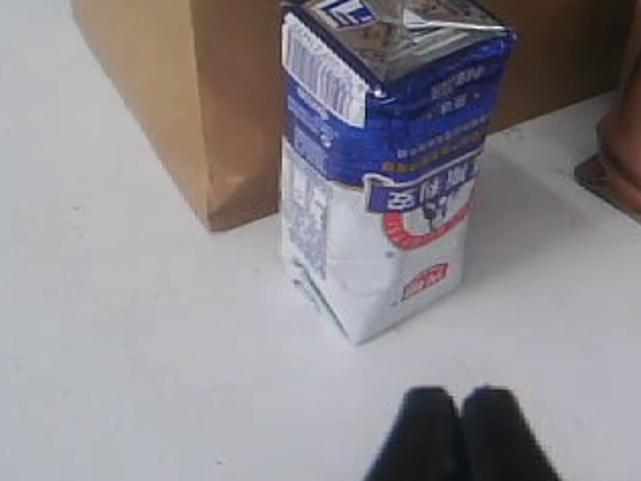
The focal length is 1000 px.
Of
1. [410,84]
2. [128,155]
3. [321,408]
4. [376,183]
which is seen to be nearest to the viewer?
[410,84]

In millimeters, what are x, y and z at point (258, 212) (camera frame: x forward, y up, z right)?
(336, 10, -20)

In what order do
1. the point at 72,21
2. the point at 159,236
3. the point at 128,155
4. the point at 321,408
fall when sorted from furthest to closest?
the point at 72,21, the point at 128,155, the point at 159,236, the point at 321,408

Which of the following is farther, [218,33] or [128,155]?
[128,155]

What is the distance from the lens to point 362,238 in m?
0.271

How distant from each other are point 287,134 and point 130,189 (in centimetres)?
10.2

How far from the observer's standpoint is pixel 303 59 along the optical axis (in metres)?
0.247

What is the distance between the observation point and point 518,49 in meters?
0.334

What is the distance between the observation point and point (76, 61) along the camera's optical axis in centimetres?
41.1

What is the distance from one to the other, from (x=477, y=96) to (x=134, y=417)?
130 millimetres

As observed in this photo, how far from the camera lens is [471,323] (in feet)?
1.015

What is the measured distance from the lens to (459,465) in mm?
95

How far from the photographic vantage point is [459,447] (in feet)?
0.325

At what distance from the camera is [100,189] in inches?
14.06

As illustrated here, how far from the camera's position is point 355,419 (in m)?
0.286

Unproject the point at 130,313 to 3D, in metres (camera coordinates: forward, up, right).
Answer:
(0.316, -0.022, -0.057)

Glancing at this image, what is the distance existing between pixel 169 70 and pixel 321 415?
11.2 centimetres

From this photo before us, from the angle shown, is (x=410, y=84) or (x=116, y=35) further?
(x=116, y=35)

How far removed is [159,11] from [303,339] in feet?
0.345

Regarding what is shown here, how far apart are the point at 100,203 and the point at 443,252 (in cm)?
12.5

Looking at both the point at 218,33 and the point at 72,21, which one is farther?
the point at 72,21

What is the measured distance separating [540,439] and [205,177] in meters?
0.128

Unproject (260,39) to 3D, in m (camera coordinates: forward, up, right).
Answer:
(0.282, 0.056, -0.017)
